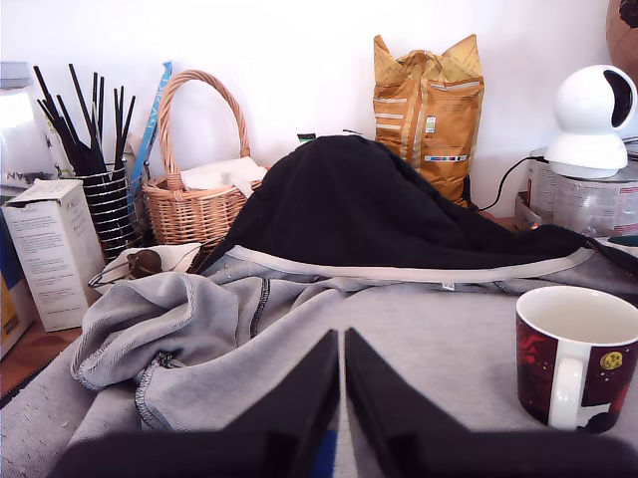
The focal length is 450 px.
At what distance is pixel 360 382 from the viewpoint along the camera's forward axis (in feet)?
0.320

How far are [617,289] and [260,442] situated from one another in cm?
53.8

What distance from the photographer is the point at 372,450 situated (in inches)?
3.40

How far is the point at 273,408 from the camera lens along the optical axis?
0.087 meters

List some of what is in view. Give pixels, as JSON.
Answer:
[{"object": "wicker basket", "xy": [199, 199]}, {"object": "cup", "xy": [578, 358]}, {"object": "pen holder", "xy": [105, 199]}]

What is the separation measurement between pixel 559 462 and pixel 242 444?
38mm

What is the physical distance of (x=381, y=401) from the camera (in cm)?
8.9

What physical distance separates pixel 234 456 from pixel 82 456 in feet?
0.062

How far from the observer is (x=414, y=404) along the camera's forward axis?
87mm

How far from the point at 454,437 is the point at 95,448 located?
4.5cm

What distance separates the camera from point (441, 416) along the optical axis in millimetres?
83

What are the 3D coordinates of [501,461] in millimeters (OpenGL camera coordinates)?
(21, -26, -52)

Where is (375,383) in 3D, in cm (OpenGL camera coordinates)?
(1.1, -3.1, -9.6)

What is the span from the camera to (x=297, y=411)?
8.6cm

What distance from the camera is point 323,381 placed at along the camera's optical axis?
98 mm
